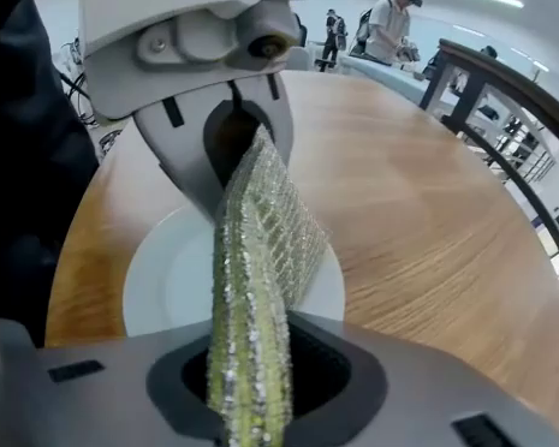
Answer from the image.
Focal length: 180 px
[INFO] depth order the spot at column 172, row 164 vs the spot at column 388, row 222 - farther: The spot at column 388, row 222.
[INFO] estimated depth of the spot at column 208, row 190: 0.10 metres.
[INFO] range to the spot at column 203, row 164: 0.09 metres.
[INFO] the spot at column 176, row 103 observed depth: 0.08 metres.
[INFO] Euclidean the spot at column 176, row 83–the spot at column 176, row 103: 0.02 metres.
[INFO] camera depth of the spot at column 168, row 135: 0.08 metres.
[INFO] the spot at column 176, row 83 depth: 0.06 metres.
